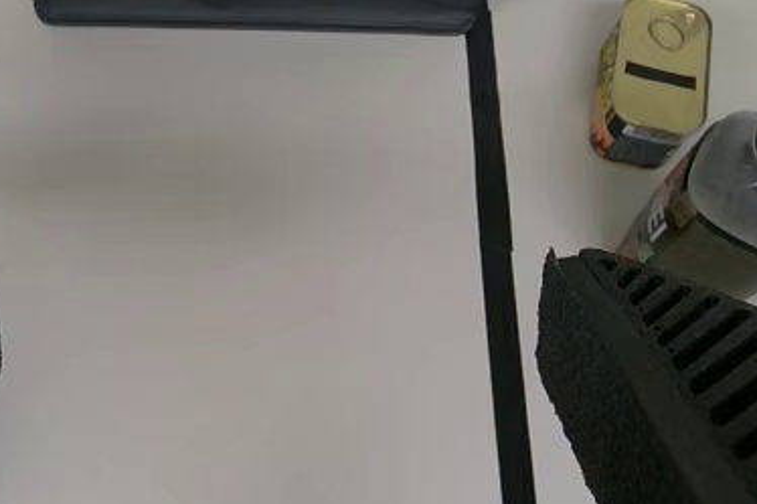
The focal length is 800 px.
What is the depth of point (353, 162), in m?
0.501
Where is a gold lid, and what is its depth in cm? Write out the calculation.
Pixel: (662, 51)
Opposite edges: (617, 57), (707, 71)
Apparent size = √((707 - 617)² + (71 - 57)²) = 91 px
Physical size ≈ 5.5 cm
Depth = focal length · physical size / apparent size = 800 · 5.5 / 91 = 48.4 cm
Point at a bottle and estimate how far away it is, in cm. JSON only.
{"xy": [743, 209], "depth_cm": 34.5}
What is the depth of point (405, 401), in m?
0.438
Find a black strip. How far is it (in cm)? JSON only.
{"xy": [482, 81], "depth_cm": 52.9}
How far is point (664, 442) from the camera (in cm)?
7.5
